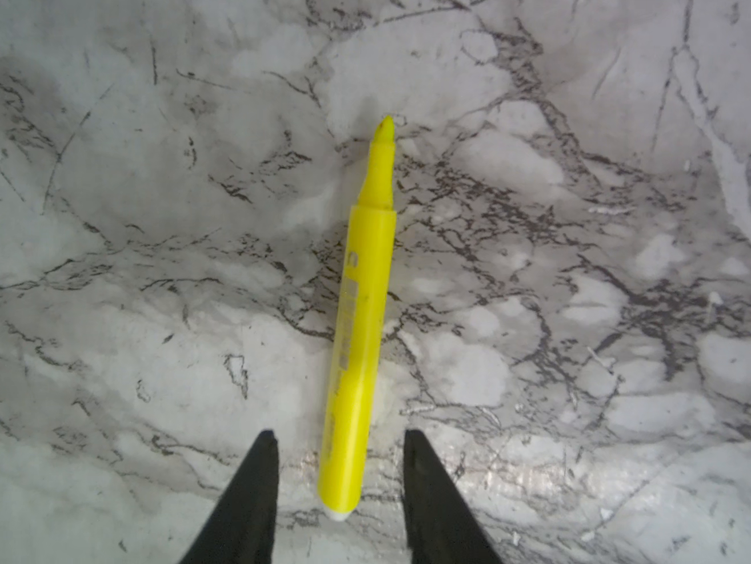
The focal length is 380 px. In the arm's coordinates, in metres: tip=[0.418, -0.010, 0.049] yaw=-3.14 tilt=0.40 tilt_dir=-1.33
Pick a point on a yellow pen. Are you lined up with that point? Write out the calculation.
Yellow pen: pixel (359, 334)
Going straight down, the gripper lands at: (344, 395)
Offset right in the image: about 0.005 m
Offset up in the image: about 0.019 m
Image right, in the arm's axes = (cos(yaw), sin(yaw)) = (cos(-3.14), sin(-3.14)) = (-1.000, -0.002)
Image up, in the arm's axes = (-sin(yaw), cos(yaw)) = (0.002, -1.000)
Move = offset right * image right + offset up * image up = 0.005 * (-1.000, -0.002) + 0.019 * (0.002, -1.000) = (-0.005, -0.019) m
Goal = tip + move = (0.418, -0.010) + (-0.005, -0.019) = (0.413, -0.029) m
Length of the move = sqrt((-0.005)^2 + (-0.019)^2) = 0.01965 m
Lined up (within 0.02 m)? 0.01965 < 0.02, so yes
